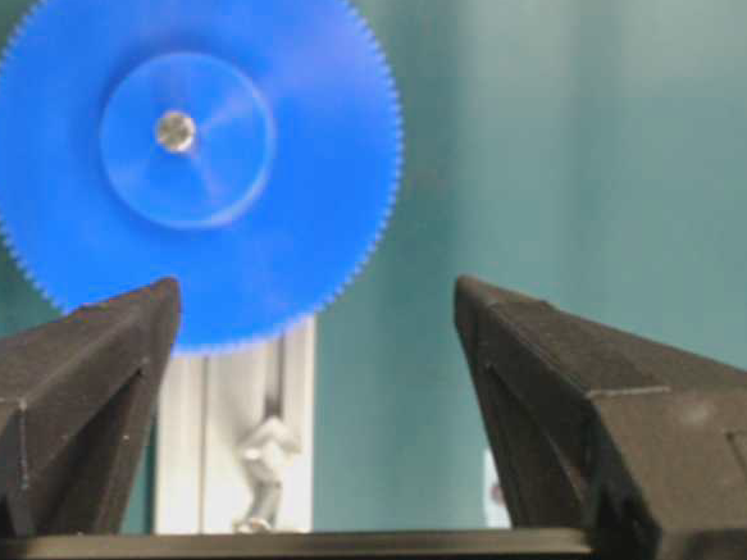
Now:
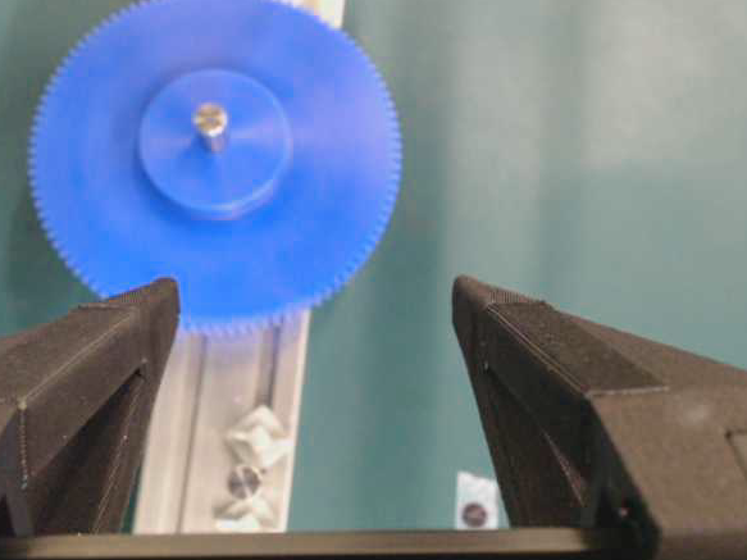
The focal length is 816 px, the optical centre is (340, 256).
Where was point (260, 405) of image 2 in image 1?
[270, 418]
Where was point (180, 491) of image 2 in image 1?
[196, 511]
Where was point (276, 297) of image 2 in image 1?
[273, 314]
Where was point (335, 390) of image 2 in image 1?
[351, 381]
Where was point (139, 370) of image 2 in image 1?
on the gripper
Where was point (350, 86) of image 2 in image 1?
[337, 53]
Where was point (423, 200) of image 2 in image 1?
[435, 157]
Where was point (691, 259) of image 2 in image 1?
[745, 199]
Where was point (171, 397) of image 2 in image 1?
[176, 415]
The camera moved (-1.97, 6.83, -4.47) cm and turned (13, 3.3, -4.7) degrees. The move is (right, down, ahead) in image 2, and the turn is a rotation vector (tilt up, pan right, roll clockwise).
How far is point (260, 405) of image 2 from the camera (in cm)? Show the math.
Match in image 1: (270, 418)
Lens distortion: small
Corrected for the turn = (270, 418) rotated by (-13, -3.3, 4.7) degrees = (193, 616)
Parallax in y = 616 - 405 = 211 px
Pixels from centre = 616 - 256 = 360 px
Depth = (focal length * move down - pixels from centre * move ahead) / parallax = (816 * 6.83 - 360 * (-4.47)) / 211 = (5573.28 - (-1609.2)) / 211 = 7182.48 / 211 = 34.0 cm
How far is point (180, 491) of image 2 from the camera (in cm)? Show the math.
Match in image 1: (196, 511)
Lens distortion: small
Corrected for the turn = (196, 511) rotated by (-13, -3.3, 4.7) degrees = (98, 722)
Parallax in y = 722 - 491 = 231 px
Pixels from centre = 722 - 256 = 466 px
Depth = (focal length * move down - pixels from centre * move ahead) / parallax = (816 * 6.83 - 466 * (-4.47)) / 231 = (5573.28 - (-2083.02)) / 231 = 7656.3 / 231 = 33.1 cm
